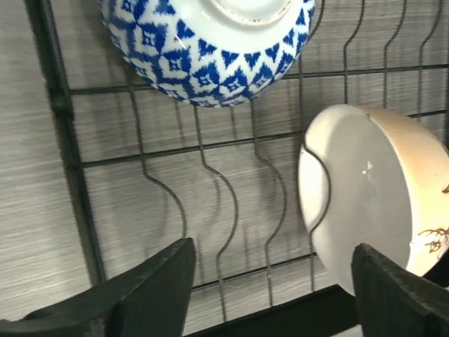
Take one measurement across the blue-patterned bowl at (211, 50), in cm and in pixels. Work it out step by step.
True size ≈ 8.9 cm
Opposite edges: (122, 53), (299, 53)
Size in pixels = 299 - 122 = 177 px
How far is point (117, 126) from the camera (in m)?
0.216
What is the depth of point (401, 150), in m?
0.179
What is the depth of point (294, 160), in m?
0.274
